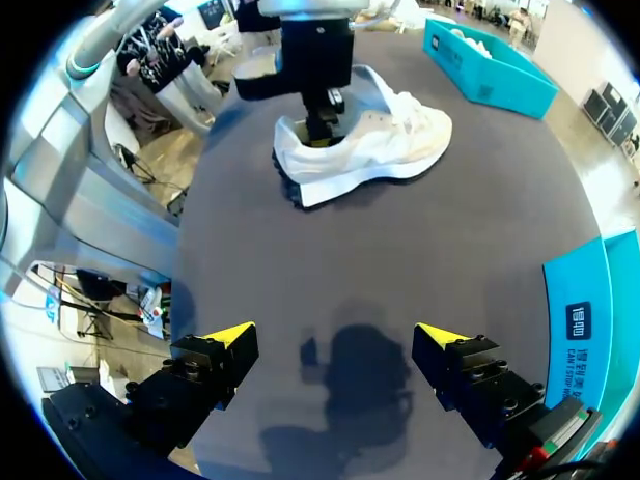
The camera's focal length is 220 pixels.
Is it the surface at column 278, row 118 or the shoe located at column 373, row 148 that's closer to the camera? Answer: shoe located at column 373, row 148
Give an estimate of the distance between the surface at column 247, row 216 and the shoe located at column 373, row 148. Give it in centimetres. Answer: 21.7
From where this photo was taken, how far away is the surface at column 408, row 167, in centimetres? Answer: 28.0
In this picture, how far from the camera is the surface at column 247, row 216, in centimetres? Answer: 33.8
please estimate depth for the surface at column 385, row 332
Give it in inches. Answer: 9.6
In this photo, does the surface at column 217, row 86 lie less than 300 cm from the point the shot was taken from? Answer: Yes
